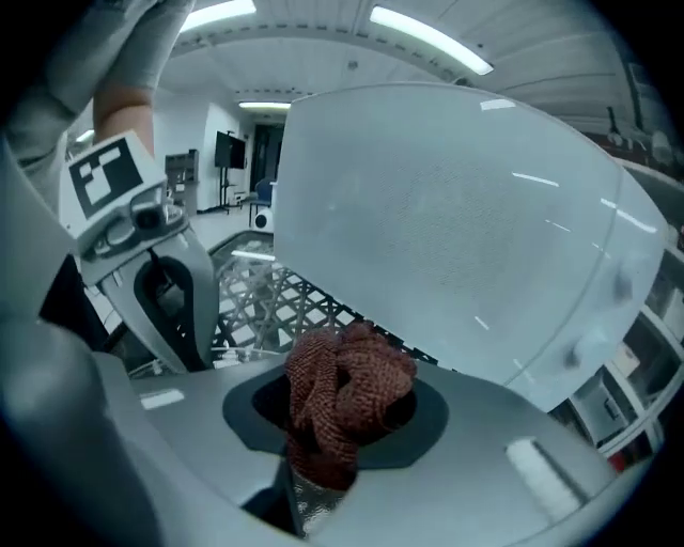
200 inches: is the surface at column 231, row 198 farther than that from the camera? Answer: no
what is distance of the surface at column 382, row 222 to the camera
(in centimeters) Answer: Somewhere near 13.7 centimeters.
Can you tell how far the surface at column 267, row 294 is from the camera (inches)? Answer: Approximately 8.8 inches.
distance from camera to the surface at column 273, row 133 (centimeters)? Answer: 429.0 centimeters.
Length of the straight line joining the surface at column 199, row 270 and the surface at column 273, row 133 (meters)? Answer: Approximately 6.726 meters.
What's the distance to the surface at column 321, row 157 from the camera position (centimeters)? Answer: Roughly 15.1 centimeters from the viewpoint.
